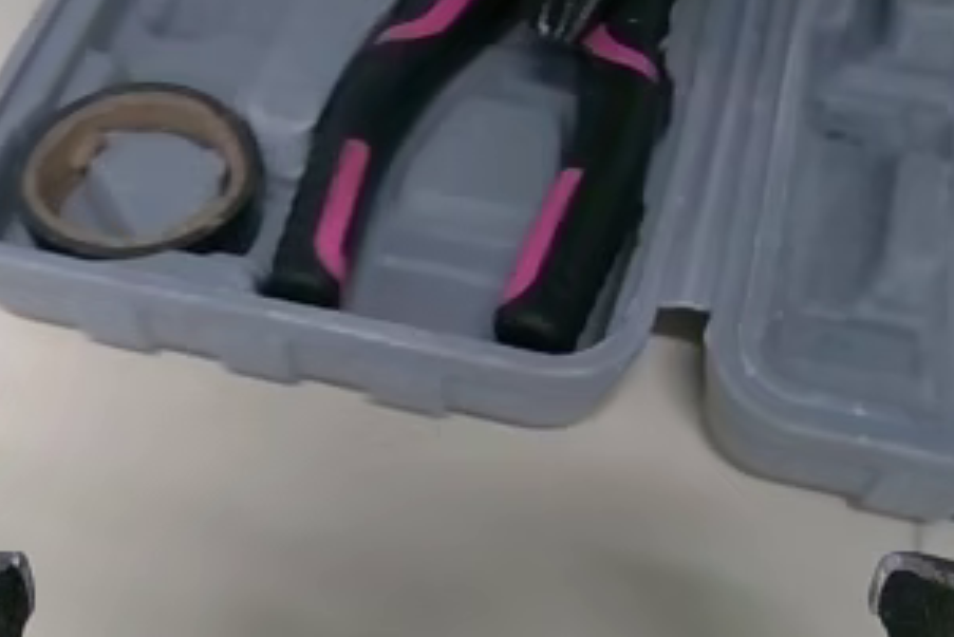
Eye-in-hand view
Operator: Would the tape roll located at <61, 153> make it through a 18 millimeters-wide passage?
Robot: no
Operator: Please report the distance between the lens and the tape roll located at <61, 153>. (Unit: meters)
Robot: 0.217 meters or so.
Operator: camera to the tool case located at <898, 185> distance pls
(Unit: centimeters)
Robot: The depth is 21.2 centimeters.
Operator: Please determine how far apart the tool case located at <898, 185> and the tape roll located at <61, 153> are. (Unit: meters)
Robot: About 0.143 meters.
